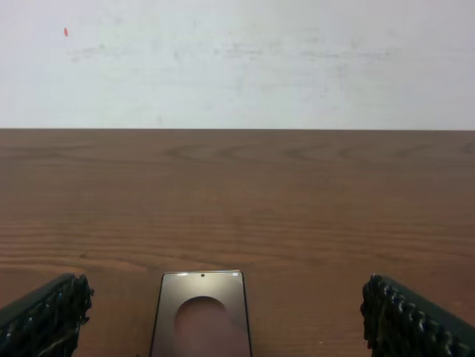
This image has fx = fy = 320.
Operator: How far away is the phone from the hand's fingertips?
Robot: 188 mm.
